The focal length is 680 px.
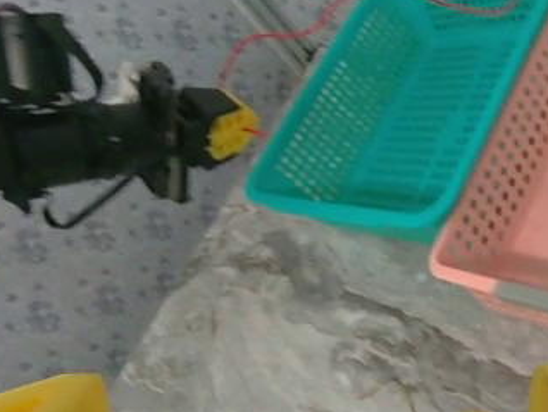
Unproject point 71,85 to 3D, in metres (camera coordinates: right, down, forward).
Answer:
(-0.144, -0.086, 0.481)

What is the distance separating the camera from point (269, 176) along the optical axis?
0.71 m

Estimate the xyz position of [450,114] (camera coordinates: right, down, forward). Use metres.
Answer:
(0.194, -0.100, 0.723)

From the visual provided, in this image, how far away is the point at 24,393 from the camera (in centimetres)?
8.9

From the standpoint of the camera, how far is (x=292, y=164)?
0.72 m

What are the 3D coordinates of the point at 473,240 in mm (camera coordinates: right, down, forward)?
(162, 28, 544)

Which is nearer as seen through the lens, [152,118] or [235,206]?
[152,118]

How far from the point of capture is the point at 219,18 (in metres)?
0.97

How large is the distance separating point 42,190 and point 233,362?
32.0 cm

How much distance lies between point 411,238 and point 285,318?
0.16 metres

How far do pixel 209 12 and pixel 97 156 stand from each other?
52.8 centimetres

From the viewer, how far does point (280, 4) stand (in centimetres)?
99.6

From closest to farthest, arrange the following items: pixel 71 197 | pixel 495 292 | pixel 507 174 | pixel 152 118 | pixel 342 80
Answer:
1. pixel 495 292
2. pixel 152 118
3. pixel 507 174
4. pixel 342 80
5. pixel 71 197

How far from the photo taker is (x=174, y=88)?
51.5 cm

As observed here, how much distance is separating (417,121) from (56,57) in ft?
1.39

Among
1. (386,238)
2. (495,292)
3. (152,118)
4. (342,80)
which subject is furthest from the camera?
(342,80)

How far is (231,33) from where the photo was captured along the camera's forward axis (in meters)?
0.99

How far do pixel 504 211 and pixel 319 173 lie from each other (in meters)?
0.23

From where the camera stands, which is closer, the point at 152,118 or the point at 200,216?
the point at 152,118

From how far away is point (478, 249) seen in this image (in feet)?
1.80

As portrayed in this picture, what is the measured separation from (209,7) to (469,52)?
15.48 inches

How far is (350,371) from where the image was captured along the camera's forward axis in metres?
0.62

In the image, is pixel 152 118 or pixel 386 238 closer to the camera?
pixel 152 118
